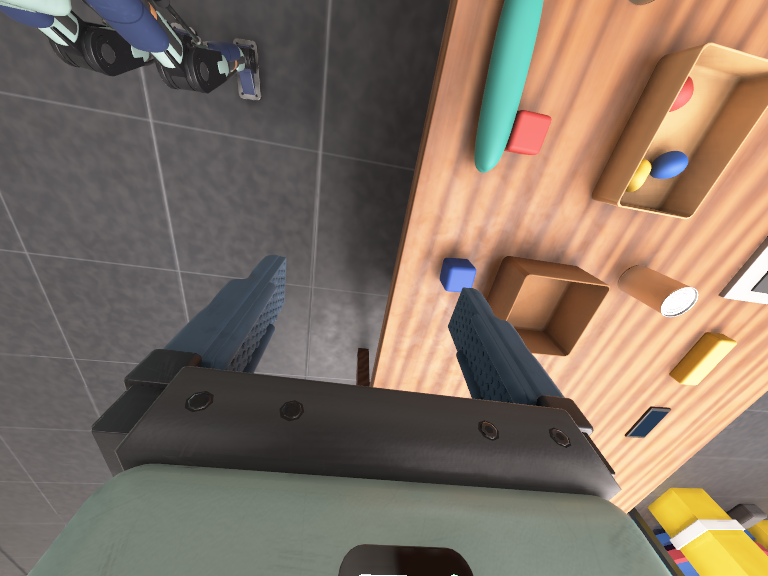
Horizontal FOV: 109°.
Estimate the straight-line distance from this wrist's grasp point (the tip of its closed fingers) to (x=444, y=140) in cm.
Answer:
36.6

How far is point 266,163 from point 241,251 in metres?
0.403

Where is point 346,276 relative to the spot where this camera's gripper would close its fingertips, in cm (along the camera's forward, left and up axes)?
(118.2, 17.5, 5.9)

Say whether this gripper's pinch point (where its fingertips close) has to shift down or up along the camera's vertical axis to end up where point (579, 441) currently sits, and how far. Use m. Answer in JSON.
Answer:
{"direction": "down", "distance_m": 0.032}

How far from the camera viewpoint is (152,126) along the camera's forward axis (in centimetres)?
100.1

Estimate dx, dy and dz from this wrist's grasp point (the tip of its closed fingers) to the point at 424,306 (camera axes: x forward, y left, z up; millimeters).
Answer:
(410, -88, -34)

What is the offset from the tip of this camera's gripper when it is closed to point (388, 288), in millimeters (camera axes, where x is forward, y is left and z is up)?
(1229, -28, 1)

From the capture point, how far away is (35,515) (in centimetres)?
211.5

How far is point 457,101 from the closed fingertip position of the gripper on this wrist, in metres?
0.384

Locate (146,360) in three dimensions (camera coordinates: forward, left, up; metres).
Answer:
(0.070, 0.060, -0.018)

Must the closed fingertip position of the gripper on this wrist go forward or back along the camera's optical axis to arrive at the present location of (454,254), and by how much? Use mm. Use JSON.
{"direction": "forward", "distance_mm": 360}

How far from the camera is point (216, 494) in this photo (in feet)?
0.137

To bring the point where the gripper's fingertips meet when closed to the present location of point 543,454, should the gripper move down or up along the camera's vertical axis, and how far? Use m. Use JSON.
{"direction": "down", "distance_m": 0.032}

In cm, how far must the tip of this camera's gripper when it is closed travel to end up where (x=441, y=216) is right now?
36.4

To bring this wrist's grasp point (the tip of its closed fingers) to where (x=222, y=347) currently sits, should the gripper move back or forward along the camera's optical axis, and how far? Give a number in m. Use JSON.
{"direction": "back", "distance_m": 0.072}

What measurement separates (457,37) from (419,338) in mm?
500

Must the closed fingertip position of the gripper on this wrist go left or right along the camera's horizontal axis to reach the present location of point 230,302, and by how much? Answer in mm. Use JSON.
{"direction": "left", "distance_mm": 49}

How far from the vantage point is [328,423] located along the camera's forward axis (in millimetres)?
56

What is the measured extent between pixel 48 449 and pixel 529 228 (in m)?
2.959

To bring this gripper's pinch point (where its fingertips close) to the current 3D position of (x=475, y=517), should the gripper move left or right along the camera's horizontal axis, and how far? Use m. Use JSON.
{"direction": "right", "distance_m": 0.021}
